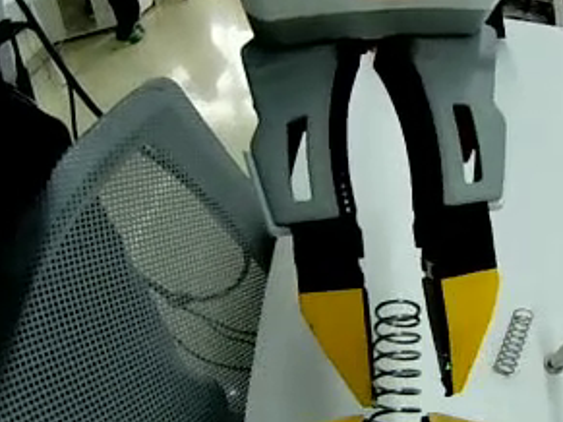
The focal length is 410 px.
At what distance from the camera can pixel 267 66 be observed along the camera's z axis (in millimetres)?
130

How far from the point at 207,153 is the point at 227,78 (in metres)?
2.04

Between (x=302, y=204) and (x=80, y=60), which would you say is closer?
(x=302, y=204)

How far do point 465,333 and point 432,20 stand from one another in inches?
4.03

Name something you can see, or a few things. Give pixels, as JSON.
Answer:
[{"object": "mesh chair", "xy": [130, 308]}]

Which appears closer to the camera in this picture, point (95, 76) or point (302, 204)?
point (302, 204)

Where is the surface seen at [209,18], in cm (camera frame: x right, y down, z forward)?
(-65.5, -151.4, 300.8)

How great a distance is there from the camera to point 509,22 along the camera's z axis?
62.9 centimetres

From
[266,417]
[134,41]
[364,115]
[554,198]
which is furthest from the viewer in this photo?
[134,41]

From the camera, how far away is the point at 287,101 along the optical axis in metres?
0.13

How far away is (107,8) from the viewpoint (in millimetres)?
3224

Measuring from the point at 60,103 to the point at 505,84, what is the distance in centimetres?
276.2

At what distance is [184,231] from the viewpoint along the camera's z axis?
0.31 metres

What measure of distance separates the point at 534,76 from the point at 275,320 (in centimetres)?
49.4

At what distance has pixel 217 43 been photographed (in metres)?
2.60

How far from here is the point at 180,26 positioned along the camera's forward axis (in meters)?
3.00

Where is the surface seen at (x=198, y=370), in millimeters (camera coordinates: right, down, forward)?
(-69, 119, 295)

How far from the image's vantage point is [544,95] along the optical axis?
1.477 ft
